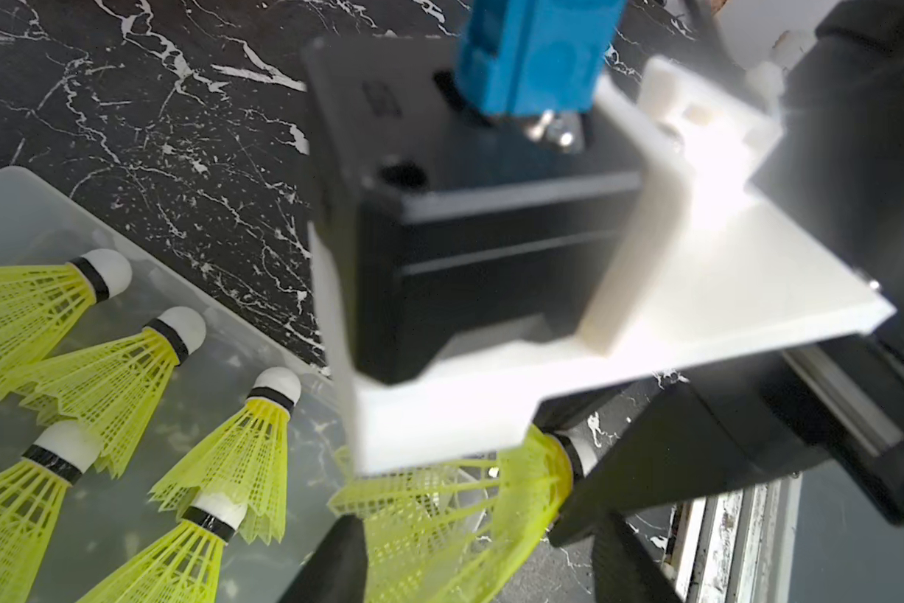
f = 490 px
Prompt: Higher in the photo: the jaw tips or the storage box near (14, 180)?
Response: The storage box near (14, 180)

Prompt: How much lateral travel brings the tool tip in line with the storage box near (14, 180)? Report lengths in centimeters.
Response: Left: 22.7 cm

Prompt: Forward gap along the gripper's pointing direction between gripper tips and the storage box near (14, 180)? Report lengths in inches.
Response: Approximately 6.6 in

